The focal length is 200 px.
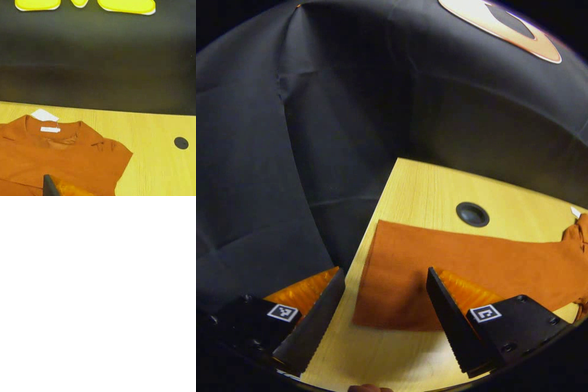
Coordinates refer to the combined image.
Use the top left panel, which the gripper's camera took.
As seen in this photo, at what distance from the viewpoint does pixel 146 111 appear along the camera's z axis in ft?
2.294

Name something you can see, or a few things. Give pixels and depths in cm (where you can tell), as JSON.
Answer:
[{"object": "orange buttoned garment", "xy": [31, 166], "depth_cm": 42.0}, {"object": "wooden table", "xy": [163, 178]}]

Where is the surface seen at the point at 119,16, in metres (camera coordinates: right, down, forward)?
(0.075, -0.230, 0.468)

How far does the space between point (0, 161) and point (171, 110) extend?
24.10 inches

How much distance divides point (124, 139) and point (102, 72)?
0.233 metres

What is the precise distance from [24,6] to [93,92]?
1.151ft

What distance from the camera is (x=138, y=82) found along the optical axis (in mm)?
607

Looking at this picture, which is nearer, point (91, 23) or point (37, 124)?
point (91, 23)

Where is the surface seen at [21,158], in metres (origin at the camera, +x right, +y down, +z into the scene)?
(-0.180, 0.174, 0.435)

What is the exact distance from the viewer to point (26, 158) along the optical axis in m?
0.440

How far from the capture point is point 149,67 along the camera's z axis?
0.573 m

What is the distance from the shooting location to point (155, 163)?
1.700 ft

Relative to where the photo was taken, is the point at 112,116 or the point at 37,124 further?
the point at 112,116

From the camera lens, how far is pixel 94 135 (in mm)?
560

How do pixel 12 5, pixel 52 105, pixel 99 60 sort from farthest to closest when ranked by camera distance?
pixel 52 105, pixel 99 60, pixel 12 5

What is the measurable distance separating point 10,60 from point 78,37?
8.33 inches

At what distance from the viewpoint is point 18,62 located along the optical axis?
0.513 meters

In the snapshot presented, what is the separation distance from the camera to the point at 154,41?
0.517 m
